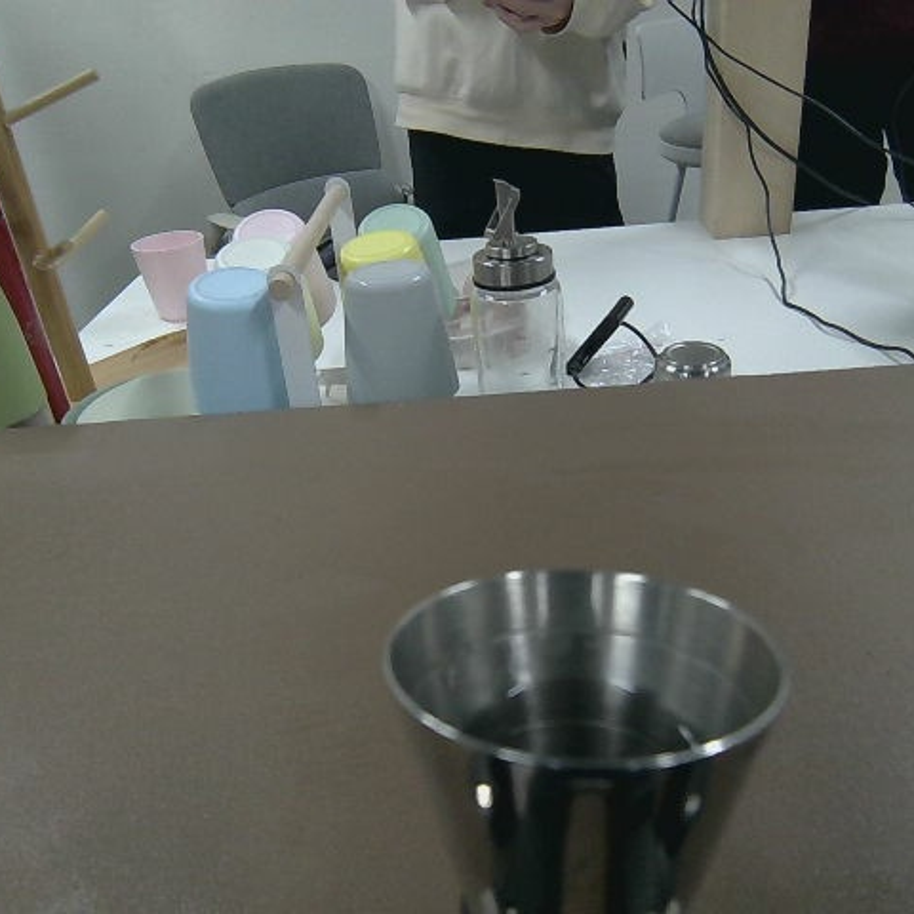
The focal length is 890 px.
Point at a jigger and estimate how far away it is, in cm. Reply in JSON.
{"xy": [593, 709], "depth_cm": 22.7}
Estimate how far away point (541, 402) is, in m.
0.501
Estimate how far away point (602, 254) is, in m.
1.061
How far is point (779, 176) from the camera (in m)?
1.030
